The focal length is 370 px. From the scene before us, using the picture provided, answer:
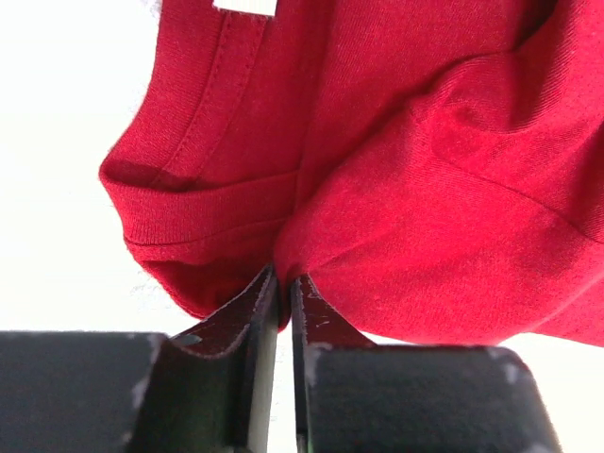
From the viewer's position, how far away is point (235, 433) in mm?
76

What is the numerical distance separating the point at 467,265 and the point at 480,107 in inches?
2.68

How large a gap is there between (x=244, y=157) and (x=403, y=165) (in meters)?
0.051

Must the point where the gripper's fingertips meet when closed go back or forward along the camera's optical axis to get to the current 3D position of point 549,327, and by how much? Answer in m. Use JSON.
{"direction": "forward", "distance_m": 0.048}

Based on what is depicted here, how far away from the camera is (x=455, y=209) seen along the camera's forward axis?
134mm

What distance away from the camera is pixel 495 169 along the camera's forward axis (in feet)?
0.416

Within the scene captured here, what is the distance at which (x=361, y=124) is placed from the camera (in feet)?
0.376

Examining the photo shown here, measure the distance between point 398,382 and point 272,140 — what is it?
9.8cm

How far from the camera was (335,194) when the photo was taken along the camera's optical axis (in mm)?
122

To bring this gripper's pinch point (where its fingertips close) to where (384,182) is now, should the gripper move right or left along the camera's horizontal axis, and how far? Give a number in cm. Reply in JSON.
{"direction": "right", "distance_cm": 3.3}

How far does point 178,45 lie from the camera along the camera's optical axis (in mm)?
96

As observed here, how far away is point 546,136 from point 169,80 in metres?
0.117

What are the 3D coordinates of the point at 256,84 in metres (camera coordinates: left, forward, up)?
(0.013, 0.107, 0.042)

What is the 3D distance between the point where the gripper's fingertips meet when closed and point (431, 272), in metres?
0.060

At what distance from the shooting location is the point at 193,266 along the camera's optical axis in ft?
0.461

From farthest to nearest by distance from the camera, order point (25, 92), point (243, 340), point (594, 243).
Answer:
point (594, 243), point (25, 92), point (243, 340)

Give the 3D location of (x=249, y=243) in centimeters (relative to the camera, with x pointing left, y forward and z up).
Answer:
(1.9, 14.1, -0.5)

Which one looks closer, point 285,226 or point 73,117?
point 73,117

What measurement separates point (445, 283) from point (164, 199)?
4.50 inches

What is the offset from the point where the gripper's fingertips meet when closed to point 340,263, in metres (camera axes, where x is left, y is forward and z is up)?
(-0.021, -0.007, 0.004)

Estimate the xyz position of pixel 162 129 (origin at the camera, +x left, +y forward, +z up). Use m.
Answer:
(0.041, 0.110, 0.030)

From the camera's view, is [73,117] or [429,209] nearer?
[73,117]

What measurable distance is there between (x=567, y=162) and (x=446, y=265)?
0.056 m

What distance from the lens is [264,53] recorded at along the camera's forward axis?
10.1 centimetres

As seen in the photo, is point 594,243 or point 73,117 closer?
point 73,117

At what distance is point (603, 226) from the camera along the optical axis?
0.127m

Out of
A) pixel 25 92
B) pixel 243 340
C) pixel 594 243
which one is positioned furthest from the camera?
pixel 594 243
